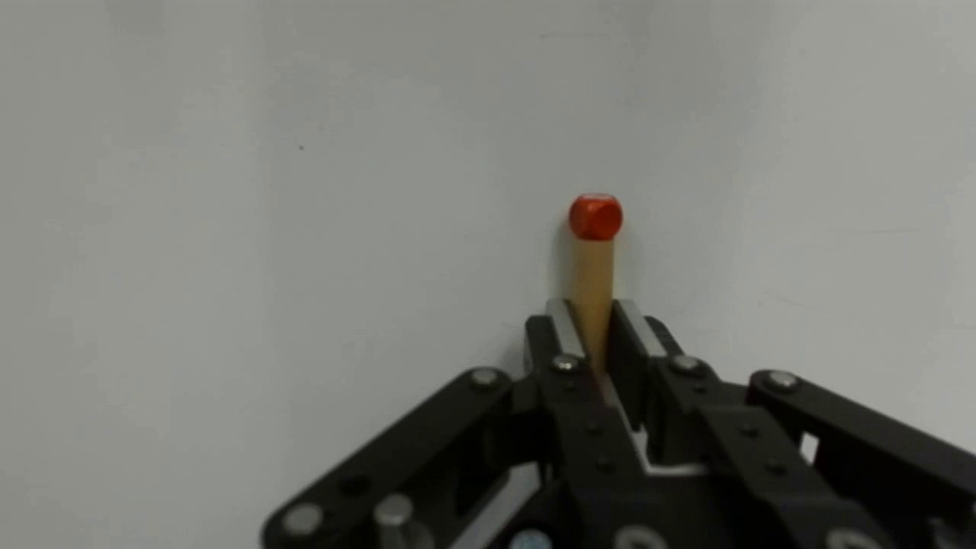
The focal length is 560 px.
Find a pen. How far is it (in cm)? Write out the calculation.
Position in the image: (594, 270)
Endpoints: (569, 284), (613, 284)
Span in the image = 613 - 569 = 44 px
Physical span ≈ 1.2 cm
Depth = focal length × physical span / span in the image = 560 × 1.2 / 44 = 15.3 cm
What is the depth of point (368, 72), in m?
0.16
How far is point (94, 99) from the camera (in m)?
0.17
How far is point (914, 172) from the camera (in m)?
0.15
